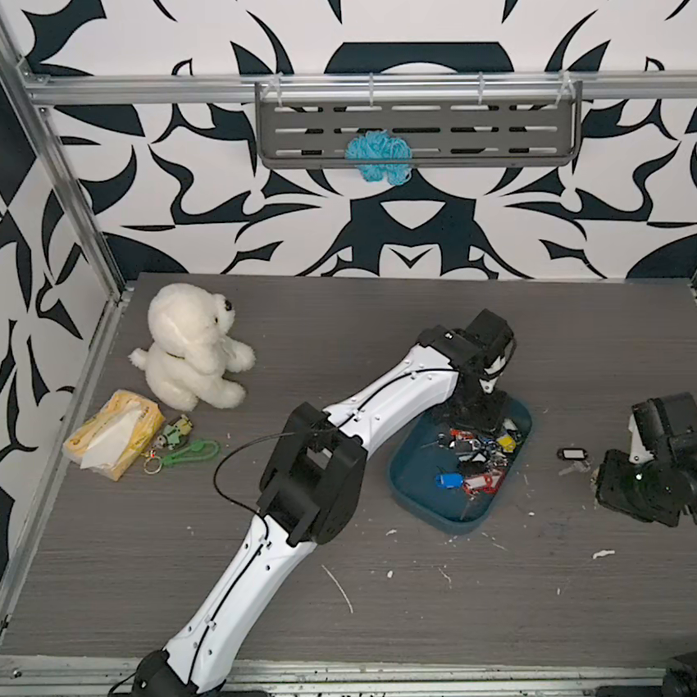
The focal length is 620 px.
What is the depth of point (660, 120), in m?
1.012
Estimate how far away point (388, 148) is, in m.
0.923
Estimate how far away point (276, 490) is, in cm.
65.0
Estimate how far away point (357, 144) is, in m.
0.924
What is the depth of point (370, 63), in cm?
93.4
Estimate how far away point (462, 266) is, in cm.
123.6
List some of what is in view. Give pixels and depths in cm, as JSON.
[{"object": "black tag key", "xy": [578, 458], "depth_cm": 98.5}, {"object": "teal storage box", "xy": [414, 469], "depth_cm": 96.9}, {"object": "green tag key", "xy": [173, 445], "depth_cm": 98.4}, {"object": "yellow tissue pack", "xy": [120, 431], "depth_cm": 96.6}, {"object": "teal scrunchie", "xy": [379, 156], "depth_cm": 92.3}, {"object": "white teddy bear", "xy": [193, 357], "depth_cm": 92.3}]
